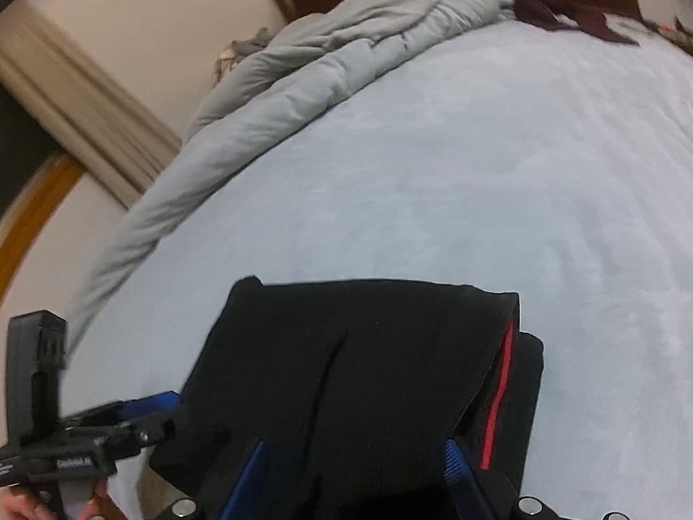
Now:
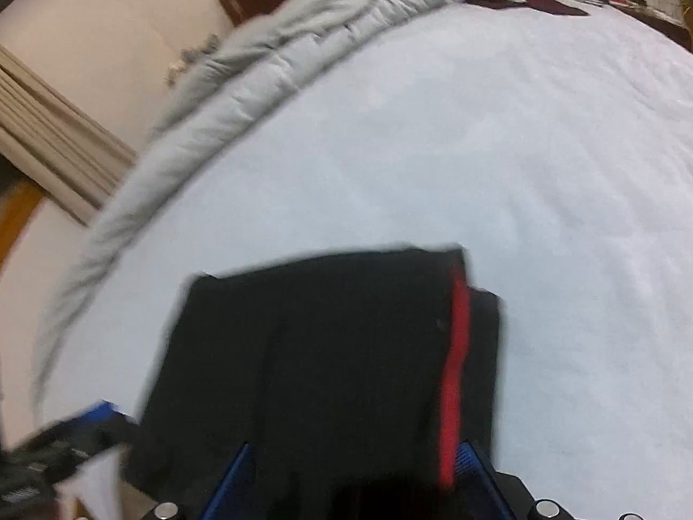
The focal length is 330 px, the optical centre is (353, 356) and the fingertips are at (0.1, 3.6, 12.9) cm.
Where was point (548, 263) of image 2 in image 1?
[586, 310]
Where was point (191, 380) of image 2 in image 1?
[235, 385]
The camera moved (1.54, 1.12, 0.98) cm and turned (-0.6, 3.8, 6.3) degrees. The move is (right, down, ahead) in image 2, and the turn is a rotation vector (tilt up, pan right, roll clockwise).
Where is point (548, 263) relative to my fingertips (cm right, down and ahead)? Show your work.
In image 1: (586, 310)
Lens distortion: too large to triangulate
Depth ~ 19.3 cm
Right of the camera ~ 13.4 cm
Down from the camera ~ -6.4 cm
Offset = (right, down, depth) - fingertips = (13.4, -6.4, 19.3) - (0.1, 3.6, 12.9) = (13.3, -10.0, 6.4) cm
Between the fingers? no
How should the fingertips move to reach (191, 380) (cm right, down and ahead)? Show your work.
In image 1: (235, 385)
Lens distortion: too large to triangulate
Depth ~ 22.0 cm
Right of the camera ~ -11.9 cm
Down from the camera ~ 1.8 cm
Offset = (right, down, depth) - fingertips = (-11.9, 1.8, 22.0) - (0.1, 3.6, 12.9) = (-12.0, -1.8, 9.1) cm
Between the fingers? no
